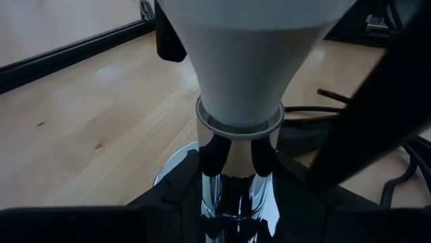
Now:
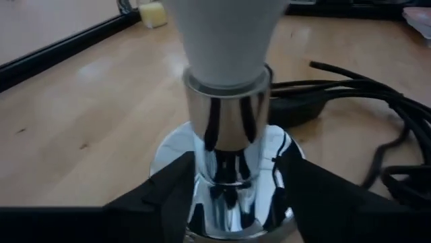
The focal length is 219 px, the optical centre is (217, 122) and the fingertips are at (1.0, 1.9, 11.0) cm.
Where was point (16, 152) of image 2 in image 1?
[34, 145]
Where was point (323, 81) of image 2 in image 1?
[331, 109]
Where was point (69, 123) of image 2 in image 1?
[85, 122]
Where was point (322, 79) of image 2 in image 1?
[331, 107]
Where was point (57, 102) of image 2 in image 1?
[74, 101]
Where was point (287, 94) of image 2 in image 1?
[295, 124]
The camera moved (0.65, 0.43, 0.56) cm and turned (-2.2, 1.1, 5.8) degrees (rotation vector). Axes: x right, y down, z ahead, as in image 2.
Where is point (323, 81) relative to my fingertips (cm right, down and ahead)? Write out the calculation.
Match in image 1: (331, 109)
Lens distortion: small
With the camera's turn undone = (331, 109) rotated by (2.2, -1.1, -5.8) degrees = (324, 90)
Shift in y = 90 - 81 = 9 px, too small to triangulate
Depth by eye: about 22.3 cm
Right of the camera: about 11.0 cm
Down from the camera: about -4.3 cm
From the fingertips = (right, down, depth) - fingertips = (11.0, -4.3, 22.3) - (1.0, 1.9, 11.0) = (10.0, -6.2, 11.3) cm
Is that point where the fingertips would close? no
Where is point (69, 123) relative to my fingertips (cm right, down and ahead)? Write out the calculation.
Match in image 1: (85, 122)
Lens distortion: small
With the camera's turn undone = (85, 122) rotated by (2.2, -1.1, -5.8) degrees = (80, 127)
Shift in x = 80 - 69 = 11 px
Pixels from centre = 80 - 217 = -137 px
Depth = (focal length * move right - pixels from centre * move ahead) / shift = (219 * 0.65 - (-137) * 0.56) / 11 = (142.35 - (-76.72)) / 11 = 219.07 / 11 = 19.9 cm
Right of the camera: about -13.6 cm
Down from the camera: about 0.1 cm
From the fingertips = (right, down, depth) - fingertips = (-13.6, 0.1, 19.9) - (1.0, 1.9, 11.0) = (-14.6, -1.8, 8.9) cm
Is that point where the fingertips would close? no
